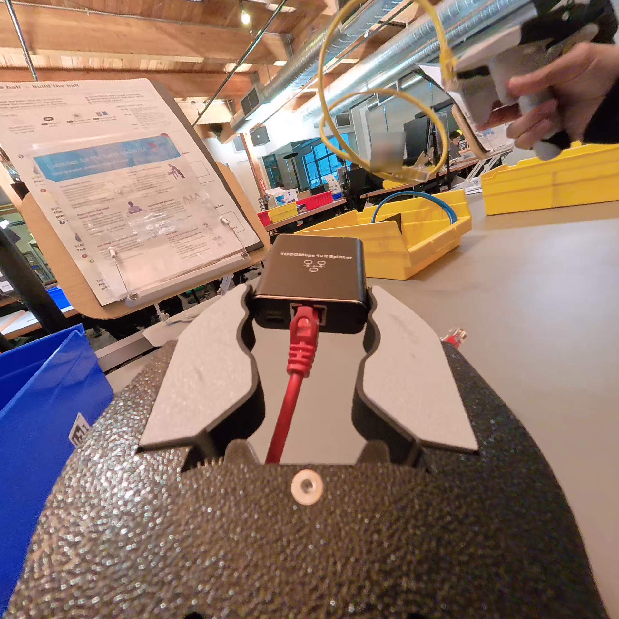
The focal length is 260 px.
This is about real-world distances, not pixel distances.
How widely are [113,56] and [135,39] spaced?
353 mm

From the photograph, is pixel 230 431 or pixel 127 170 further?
pixel 127 170

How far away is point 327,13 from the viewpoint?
3.611m

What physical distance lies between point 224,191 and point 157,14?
4.807 meters

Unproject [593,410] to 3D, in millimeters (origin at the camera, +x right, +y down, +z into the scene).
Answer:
(180, 64, 164)

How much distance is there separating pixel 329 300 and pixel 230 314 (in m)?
0.042

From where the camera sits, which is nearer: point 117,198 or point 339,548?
point 339,548

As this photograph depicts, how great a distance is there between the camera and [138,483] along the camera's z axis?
53 millimetres

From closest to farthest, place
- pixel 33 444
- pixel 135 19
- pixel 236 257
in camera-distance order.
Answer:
pixel 33 444 → pixel 236 257 → pixel 135 19

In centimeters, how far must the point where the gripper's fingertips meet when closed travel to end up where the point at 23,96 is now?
67.0

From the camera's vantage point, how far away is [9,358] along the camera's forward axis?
0.308 meters

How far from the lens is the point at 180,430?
62 mm

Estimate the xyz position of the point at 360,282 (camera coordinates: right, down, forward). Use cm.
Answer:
(2.5, -1.3, 12.5)

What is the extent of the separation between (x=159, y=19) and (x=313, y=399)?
17.467 feet

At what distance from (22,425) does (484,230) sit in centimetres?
73.8

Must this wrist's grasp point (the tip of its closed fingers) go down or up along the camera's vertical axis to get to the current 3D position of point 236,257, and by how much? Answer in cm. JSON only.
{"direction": "up", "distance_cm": 8.5}

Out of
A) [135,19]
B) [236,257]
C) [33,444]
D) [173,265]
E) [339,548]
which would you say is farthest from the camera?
[135,19]

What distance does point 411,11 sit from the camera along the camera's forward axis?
14.597 feet

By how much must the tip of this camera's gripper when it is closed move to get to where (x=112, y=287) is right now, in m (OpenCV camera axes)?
(-0.298, -0.023, 0.249)

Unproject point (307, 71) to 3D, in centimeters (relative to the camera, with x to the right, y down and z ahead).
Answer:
(-2.8, -369.5, 403.0)

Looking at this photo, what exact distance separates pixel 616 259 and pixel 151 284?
631 millimetres

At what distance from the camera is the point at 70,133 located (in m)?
0.445

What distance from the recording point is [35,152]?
16.29 inches

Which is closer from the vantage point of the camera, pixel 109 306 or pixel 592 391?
pixel 592 391

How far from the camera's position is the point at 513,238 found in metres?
0.475

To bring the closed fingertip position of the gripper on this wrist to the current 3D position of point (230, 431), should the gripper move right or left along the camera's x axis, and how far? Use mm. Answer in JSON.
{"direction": "left", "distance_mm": 20}

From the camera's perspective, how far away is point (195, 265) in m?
0.450
